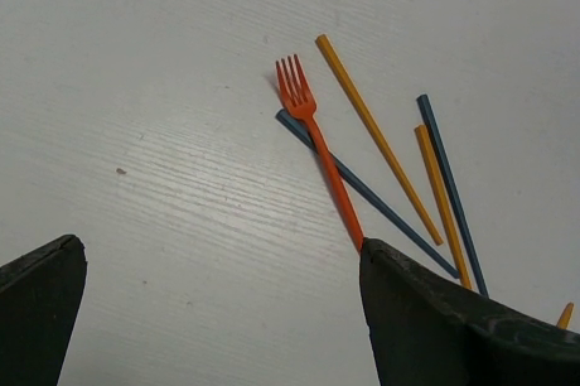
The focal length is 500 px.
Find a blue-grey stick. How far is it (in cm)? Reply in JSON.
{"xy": [285, 117], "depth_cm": 37.6}
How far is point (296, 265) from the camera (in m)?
0.361
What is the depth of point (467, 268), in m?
0.382
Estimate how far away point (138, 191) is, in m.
0.352
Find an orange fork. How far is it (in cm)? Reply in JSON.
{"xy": [295, 93], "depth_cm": 37.9}
